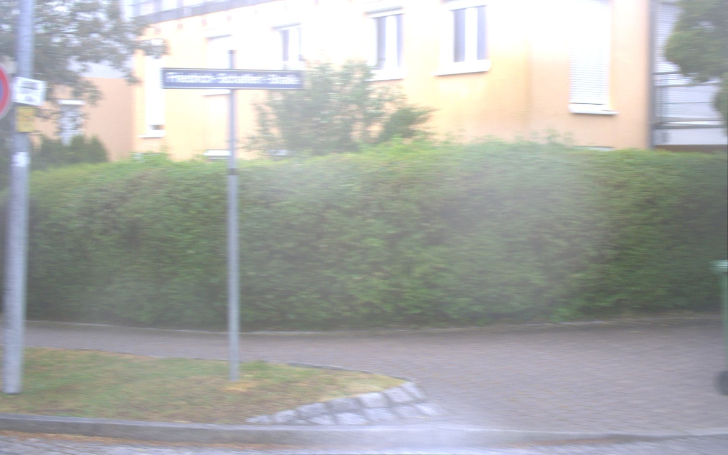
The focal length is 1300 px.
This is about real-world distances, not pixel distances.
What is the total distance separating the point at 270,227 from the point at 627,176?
4.48 meters

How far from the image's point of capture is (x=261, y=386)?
9594 mm

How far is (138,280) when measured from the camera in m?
18.4

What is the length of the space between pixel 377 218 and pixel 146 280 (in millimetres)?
4340

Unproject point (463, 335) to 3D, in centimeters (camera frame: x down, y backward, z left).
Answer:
(129, -1490, -116)

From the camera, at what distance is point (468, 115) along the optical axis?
74.3ft

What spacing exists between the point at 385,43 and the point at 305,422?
1707cm

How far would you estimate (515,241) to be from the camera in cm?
1479

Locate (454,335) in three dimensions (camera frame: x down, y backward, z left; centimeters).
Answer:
(130, -1506, -108)

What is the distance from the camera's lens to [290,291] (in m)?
16.3

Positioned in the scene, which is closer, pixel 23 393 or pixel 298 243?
pixel 23 393

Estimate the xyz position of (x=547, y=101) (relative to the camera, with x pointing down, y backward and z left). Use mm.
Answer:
(-1960, -21188, -3031)

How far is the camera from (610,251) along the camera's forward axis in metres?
14.9

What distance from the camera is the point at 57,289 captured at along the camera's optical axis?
2059 cm

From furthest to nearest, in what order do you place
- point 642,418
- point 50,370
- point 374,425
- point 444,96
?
point 444,96 > point 50,370 > point 642,418 > point 374,425

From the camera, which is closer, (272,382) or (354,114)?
(272,382)

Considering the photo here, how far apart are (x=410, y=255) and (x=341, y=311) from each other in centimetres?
120

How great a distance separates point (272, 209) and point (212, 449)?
834 cm

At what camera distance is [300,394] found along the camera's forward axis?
30.3 ft

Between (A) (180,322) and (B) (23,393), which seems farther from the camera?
(A) (180,322)

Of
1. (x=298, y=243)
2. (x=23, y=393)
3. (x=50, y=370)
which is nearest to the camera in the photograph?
(x=23, y=393)

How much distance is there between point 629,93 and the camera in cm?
2228

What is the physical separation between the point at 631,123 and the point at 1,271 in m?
11.2
